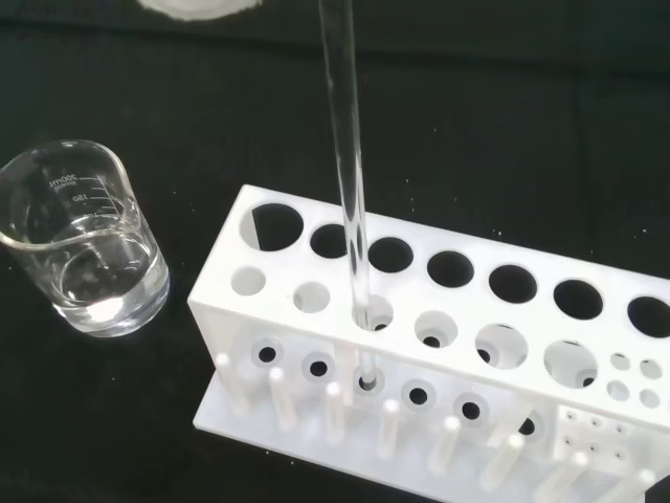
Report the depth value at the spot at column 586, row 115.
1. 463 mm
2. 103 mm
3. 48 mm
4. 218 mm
1
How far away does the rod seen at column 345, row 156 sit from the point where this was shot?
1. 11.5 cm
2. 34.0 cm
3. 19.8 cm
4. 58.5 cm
3
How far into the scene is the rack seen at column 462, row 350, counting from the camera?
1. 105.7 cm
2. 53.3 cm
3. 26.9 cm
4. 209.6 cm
3
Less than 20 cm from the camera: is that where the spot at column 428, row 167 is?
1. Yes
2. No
2
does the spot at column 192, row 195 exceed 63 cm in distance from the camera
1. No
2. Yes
1
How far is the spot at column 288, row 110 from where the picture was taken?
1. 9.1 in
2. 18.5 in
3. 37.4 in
2
